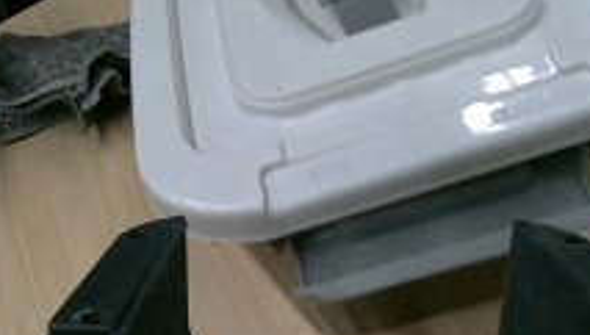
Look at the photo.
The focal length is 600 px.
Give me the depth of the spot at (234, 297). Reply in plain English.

The estimated depth of the spot at (234, 297) from the camera is 0.303 m.

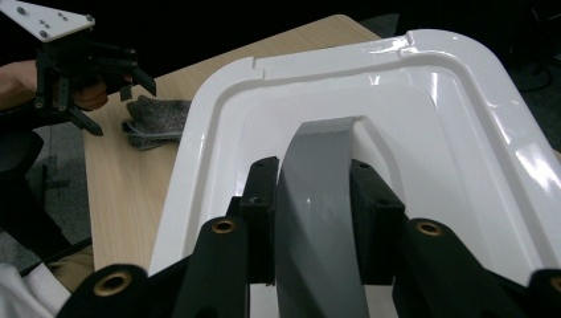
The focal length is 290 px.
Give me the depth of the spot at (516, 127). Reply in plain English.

The estimated depth of the spot at (516, 127) from the camera is 0.107 m.

